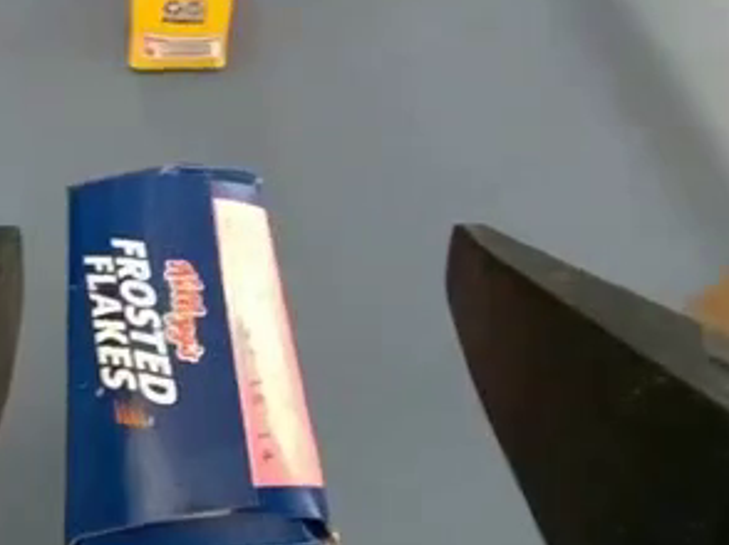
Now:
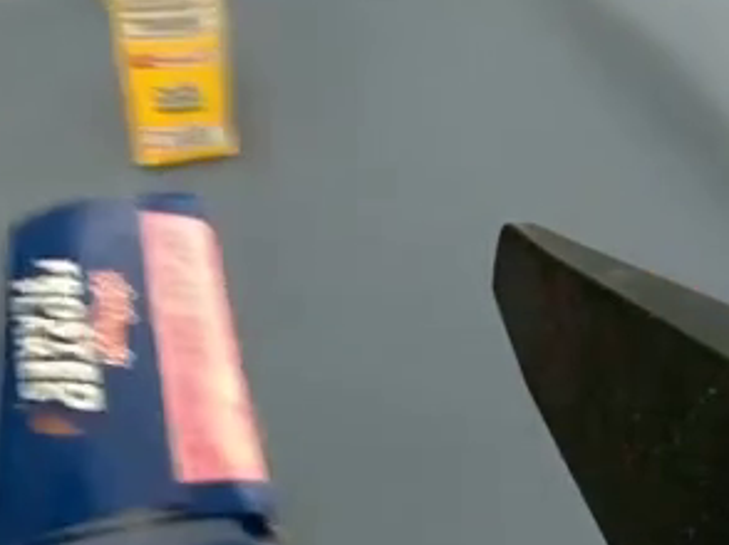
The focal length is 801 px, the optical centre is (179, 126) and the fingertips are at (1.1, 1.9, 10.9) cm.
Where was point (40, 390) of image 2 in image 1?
[119, 378]
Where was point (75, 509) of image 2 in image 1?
[154, 503]
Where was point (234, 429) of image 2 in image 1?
[298, 436]
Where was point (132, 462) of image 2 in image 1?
[207, 460]
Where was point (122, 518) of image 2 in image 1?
[195, 514]
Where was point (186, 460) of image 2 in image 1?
[258, 464]
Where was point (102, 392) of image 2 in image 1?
[175, 386]
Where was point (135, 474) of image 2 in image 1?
[209, 473]
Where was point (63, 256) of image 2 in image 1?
[129, 236]
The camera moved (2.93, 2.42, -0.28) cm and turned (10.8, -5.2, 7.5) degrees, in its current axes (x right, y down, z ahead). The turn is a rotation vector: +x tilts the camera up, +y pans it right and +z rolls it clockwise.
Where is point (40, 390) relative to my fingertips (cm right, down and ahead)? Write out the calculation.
Same point in image 1: (119, 378)
Lens distortion: small
Without the rotation = (119, 378) rotated by (-10.8, 5.2, -7.5) degrees = (236, 557)
Parallax in x = 236 − 40 = 196 px
Pixels from centre = 236 − 179 = 57 px
Depth = (focal length × move right − pixels from centre × move ahead) ÷ parallax = (801 × 2.93 − 57 × (-0.28)) ÷ 196 = (2346.93 − (-15.96)) ÷ 196 = 2362.89 ÷ 196 = 12.1 cm
Right of the camera = (x − centre x) × depth ÷ focal length = (40 − 179) × 12.1 ÷ 801 = -2.1 cm
Down from the camera = (y − centre y) × depth ÷ focal length = (390 − 126) × 12.1 ÷ 801 = 4.0 cm
From the fingertips = (right, down, depth) − fingertips = (-2.1, 4.0, 12.1) − (1.1, 1.9, 10.9) = (-3.2, 2.1, 1.2) cm
Would the fingertips close on that exact spot? no
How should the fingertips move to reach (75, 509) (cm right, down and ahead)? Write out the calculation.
Same point in image 1: (154, 503)
Lens distortion: small
Without the rotation = (154, 503) rotated by (-10.8, 5.2, -7.5) degrees = (294, 705)
Parallax in x = 294 − 75 = 219 px
Pixels from centre = 294 − 179 = 115 px
Depth = (focal length × move right − pixels from centre × move ahead) ÷ parallax = (801 × 2.93 − 115 × (-0.28)) ÷ 219 = (2346.93 − (-32.2)) ÷ 219 = 2379.13 ÷ 219 = 10.9 cm
Right of the camera = (x − centre x) × depth ÷ focal length = (75 − 179) × 10.9 ÷ 801 = -1.4 cm
Down from the camera = (y − centre y) × depth ÷ focal length = (509 − 126) × 10.9 ÷ 801 = 5.2 cm
From the fingertips = (right, down, depth) − fingertips = (-1.4, 5.2, 10.9) − (1.1, 1.9, 10.9) = (-2.5, 3.3, 0.0) cm
Would the fingertips close on that exact spot? no
